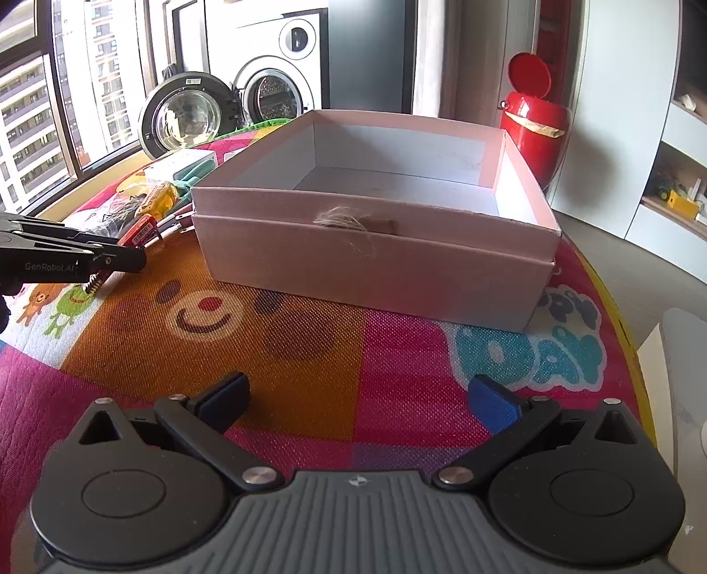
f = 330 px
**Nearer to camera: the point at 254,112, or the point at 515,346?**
point at 515,346

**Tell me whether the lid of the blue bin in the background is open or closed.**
The bin is red; its lid is open.

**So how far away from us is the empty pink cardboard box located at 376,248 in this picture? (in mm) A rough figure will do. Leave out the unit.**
160

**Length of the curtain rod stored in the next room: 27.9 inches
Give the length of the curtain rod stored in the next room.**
27.9 inches

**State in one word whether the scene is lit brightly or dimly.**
Brightly

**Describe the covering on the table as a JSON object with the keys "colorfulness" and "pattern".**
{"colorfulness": "multicolored", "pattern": "cartoon animals in colored blocks"}

